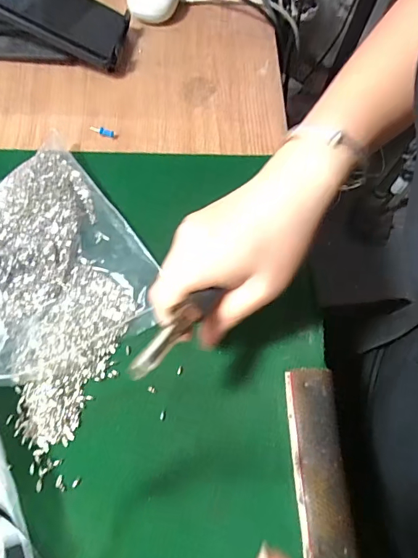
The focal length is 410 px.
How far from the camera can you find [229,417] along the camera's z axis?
288 mm

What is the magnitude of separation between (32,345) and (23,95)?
257mm

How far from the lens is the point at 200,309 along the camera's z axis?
225 mm

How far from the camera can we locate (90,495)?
259 mm

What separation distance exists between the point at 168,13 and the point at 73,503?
47.1 centimetres

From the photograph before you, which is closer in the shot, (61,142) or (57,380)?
(57,380)

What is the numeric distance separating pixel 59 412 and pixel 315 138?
23.7 centimetres

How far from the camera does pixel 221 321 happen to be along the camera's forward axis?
245 mm

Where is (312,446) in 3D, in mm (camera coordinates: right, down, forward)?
(69, 112, 278)

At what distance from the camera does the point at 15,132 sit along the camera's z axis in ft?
1.27

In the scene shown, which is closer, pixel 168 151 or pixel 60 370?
pixel 60 370

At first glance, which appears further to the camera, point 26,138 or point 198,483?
point 26,138

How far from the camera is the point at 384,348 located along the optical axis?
40.5 cm

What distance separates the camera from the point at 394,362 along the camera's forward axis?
38.0cm

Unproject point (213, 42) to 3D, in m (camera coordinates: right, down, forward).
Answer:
(0.003, -0.251, 0.454)

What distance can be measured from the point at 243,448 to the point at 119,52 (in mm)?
381

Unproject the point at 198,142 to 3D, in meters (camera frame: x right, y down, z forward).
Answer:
(-0.011, -0.127, 0.391)

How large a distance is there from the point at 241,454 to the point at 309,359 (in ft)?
0.27

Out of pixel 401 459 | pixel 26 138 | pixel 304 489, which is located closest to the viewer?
pixel 304 489

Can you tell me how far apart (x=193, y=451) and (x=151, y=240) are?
0.559 ft

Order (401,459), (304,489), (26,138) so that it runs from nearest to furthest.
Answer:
(304,489) → (401,459) → (26,138)

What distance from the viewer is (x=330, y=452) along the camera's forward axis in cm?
27.9

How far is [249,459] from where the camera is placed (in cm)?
27.7
